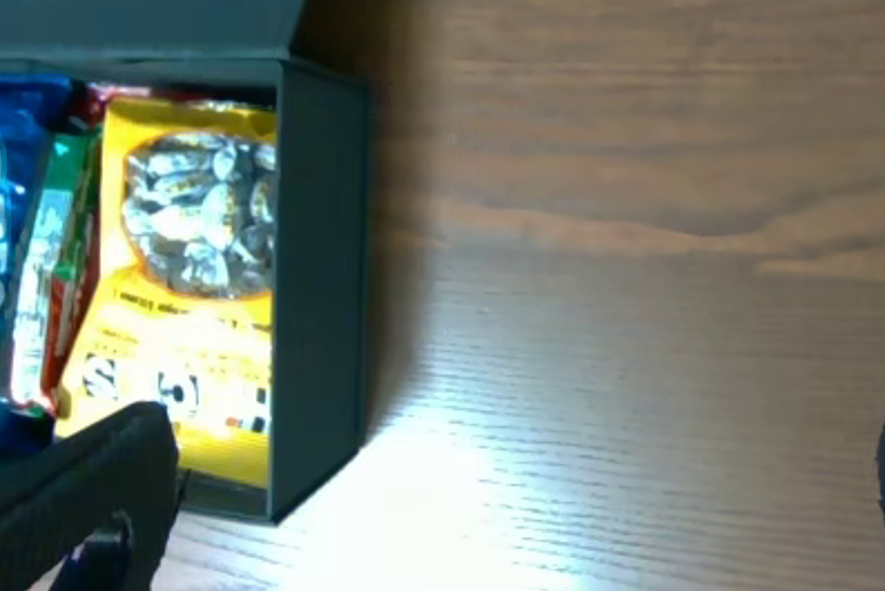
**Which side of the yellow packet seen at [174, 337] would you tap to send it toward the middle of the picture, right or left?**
left

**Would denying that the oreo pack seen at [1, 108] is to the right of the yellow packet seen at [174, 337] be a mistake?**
no

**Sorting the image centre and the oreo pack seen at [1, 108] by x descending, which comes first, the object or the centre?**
the centre

